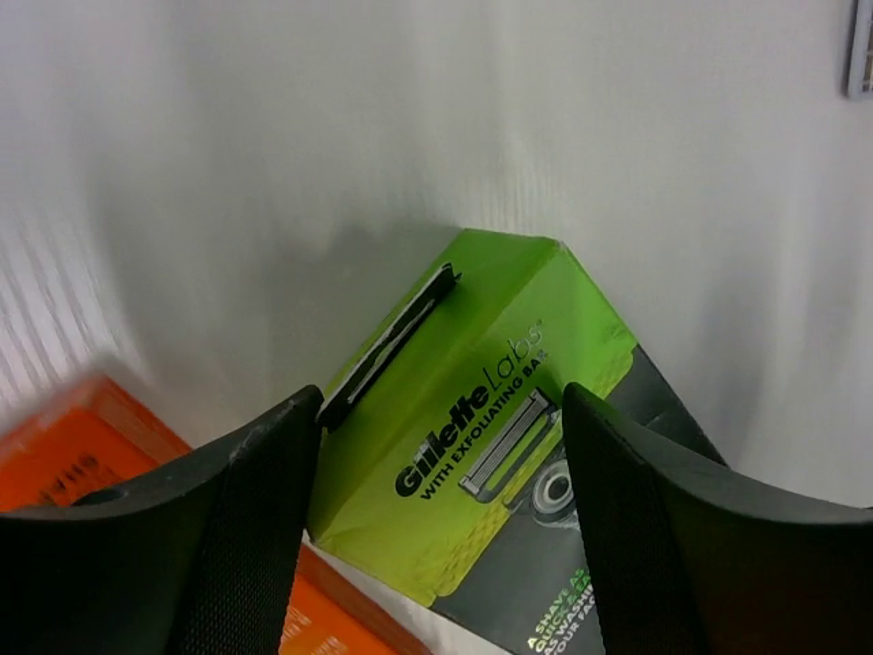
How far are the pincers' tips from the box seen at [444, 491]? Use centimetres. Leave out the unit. 2.7
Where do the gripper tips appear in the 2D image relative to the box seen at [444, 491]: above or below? above
